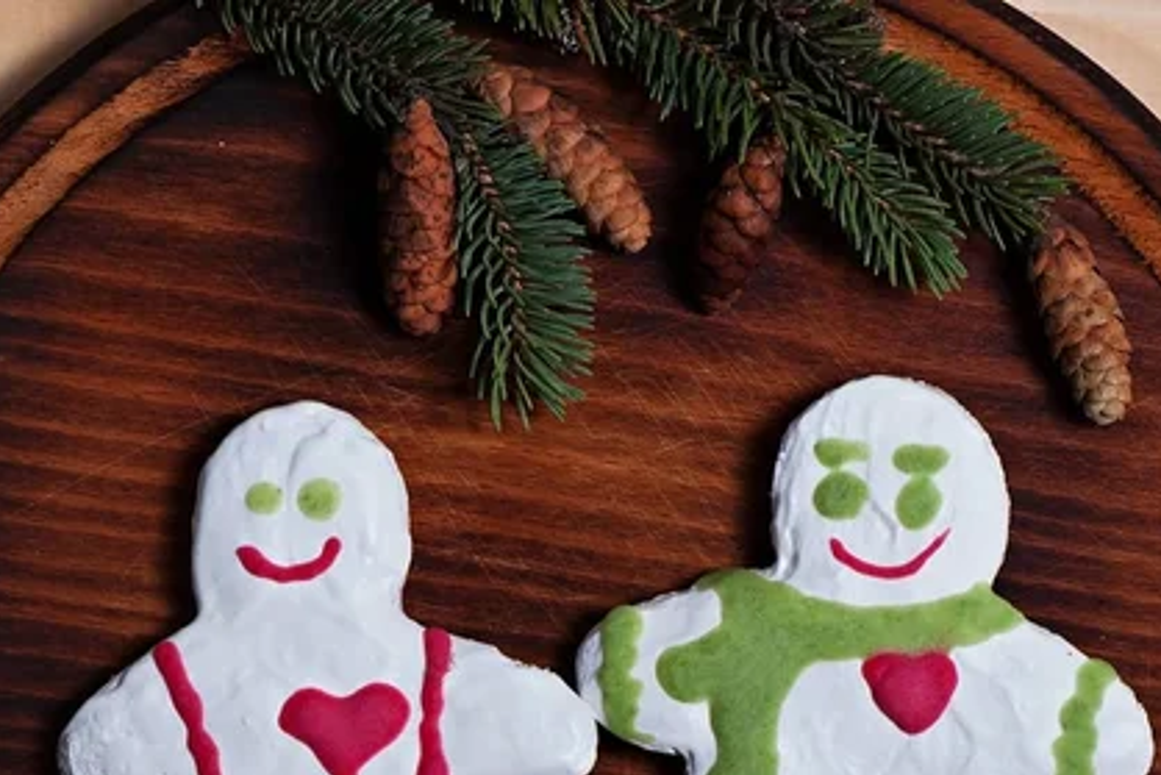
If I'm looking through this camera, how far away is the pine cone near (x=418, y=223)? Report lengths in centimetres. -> 54.7 centimeters
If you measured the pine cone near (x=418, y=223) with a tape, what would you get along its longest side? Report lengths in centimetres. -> 4.1 centimeters
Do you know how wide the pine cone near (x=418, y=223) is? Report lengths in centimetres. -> 1.3 centimeters
